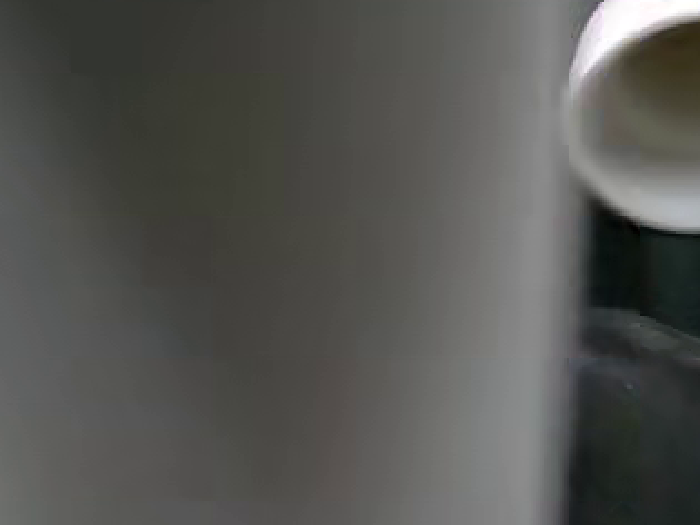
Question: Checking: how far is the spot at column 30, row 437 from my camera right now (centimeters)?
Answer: Its depth is about 5 cm.

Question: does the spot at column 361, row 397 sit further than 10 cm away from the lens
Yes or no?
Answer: no

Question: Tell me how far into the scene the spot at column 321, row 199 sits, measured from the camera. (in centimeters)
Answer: Approximately 5 cm.

